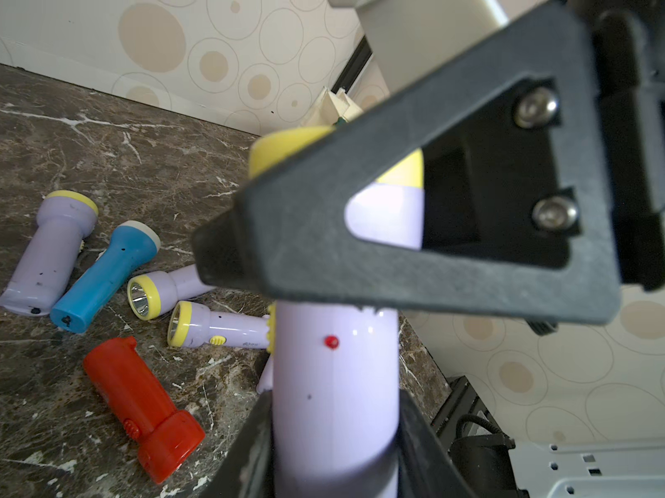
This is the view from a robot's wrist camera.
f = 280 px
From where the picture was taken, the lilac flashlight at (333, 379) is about 66mm away.
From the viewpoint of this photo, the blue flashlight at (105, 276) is 276mm away.
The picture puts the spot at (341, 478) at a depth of 66mm.
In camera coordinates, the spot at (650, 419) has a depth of 453mm.
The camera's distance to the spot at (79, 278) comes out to 267mm.
